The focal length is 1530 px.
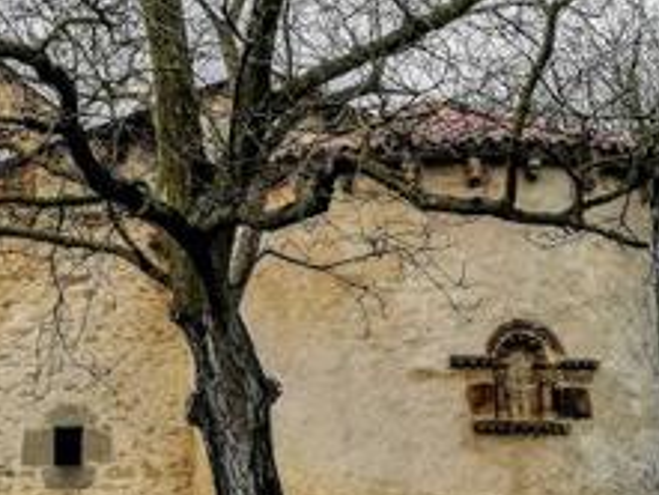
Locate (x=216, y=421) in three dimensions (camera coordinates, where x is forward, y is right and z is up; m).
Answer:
(9.73, -0.72, -1.10)

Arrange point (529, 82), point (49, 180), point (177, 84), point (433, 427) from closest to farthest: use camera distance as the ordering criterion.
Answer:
point (529, 82)
point (177, 84)
point (433, 427)
point (49, 180)

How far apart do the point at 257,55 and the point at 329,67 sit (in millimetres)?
443

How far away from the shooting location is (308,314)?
1354 centimetres

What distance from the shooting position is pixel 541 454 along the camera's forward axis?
42.4 feet

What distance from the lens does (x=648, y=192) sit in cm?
1368

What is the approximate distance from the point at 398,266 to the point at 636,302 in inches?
85.5

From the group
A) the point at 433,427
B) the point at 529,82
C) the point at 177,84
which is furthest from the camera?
the point at 433,427

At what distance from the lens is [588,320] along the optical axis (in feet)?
43.7

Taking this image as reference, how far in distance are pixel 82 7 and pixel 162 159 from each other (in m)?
1.31

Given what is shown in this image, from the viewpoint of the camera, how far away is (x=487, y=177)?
1312 cm

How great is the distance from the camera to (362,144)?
28.4 feet

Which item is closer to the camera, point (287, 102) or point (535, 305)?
point (287, 102)

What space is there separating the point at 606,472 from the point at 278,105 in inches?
214

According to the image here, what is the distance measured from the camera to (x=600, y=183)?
45.0 ft

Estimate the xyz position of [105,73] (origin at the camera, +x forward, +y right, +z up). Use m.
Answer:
(9.27, -1.37, 1.07)

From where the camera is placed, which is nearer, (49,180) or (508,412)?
(508,412)

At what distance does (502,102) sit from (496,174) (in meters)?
4.16

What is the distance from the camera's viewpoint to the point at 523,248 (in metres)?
13.3

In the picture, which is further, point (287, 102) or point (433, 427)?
point (433, 427)

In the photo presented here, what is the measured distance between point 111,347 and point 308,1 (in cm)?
800

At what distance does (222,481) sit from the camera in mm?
9787

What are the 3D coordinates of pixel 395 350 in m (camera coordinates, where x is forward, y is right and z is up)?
(13.15, 0.55, -0.87)
